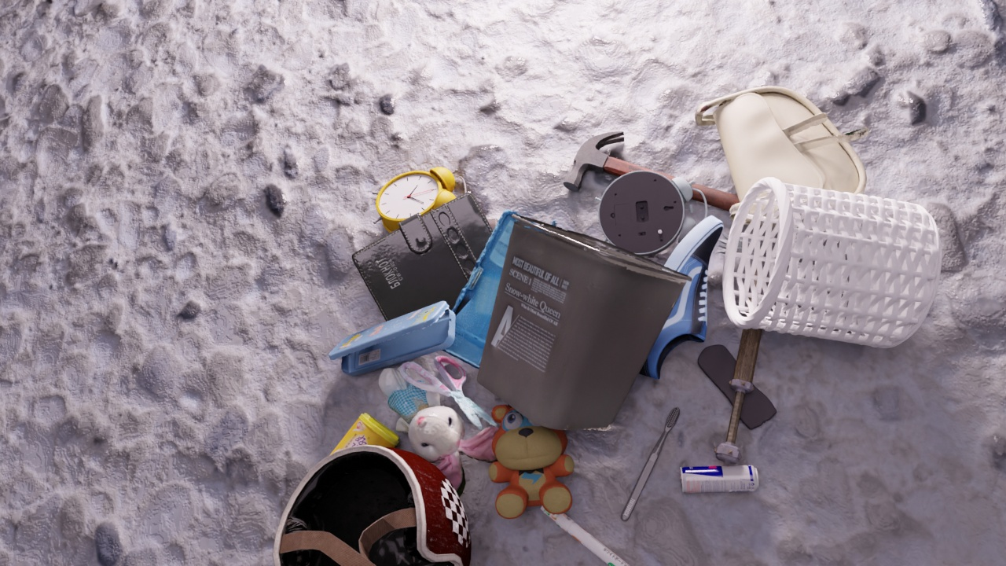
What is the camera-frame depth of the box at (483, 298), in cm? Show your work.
Edge pixels: (504, 210), (466, 363)
Physical size parallel to the image plane ≈ 22.3 cm
Apparent size = √((504 − 466)² + (363 − 210)²) = 158 px
Focal length ≈ 720 px
Distance = focal length × physical size ÷ apparent size = 720 × 22.3 ÷ 158 = 101.6 cm
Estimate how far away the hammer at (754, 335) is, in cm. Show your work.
Edge pixels: (737, 238), (719, 460)
Physical size parallel to the image plane ≈ 29.8 cm
Apparent size = √((737 − 719)² + (460 − 238)²) = 223 px
Distance = focal length × physical size ÷ apparent size = 720 × 29.8 ÷ 223 = 96.2 cm
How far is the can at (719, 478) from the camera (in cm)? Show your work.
Edge pixels: (680, 479), (758, 478)
Physical size parallel to the image plane ≈ 10.0 cm
Apparent size = √((758 − 680)² + (479 − 478)²) = 78 px
Distance = focal length × physical size ÷ apparent size = 720 × 10.0 ÷ 78 = 92.3 cm
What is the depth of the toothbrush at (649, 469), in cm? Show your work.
Edge pixels: (677, 407), (622, 521)
Physical size parallel to the image plane ≈ 16.8 cm
Apparent size = √((677 − 622)² + (521 − 407)²) = 127 px
Distance = focal length × physical size ÷ apparent size = 720 × 16.8 ÷ 127 = 95.2 cm
